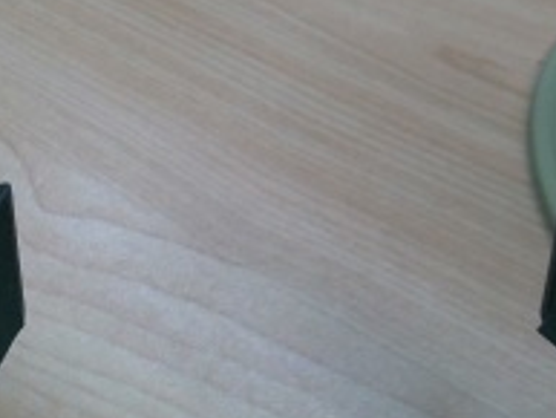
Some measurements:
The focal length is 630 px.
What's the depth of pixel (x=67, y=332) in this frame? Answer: 0.156 meters
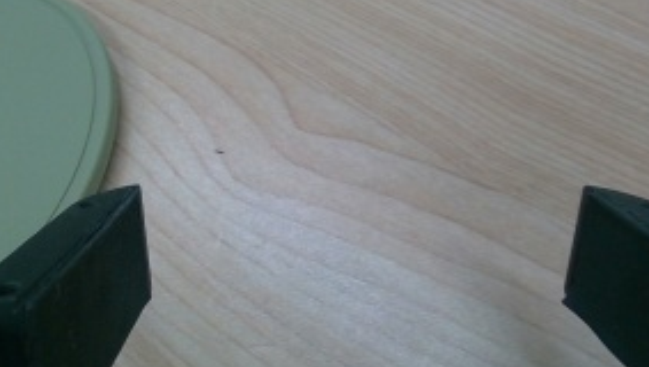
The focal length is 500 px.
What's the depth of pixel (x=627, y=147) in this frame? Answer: 0.139 meters
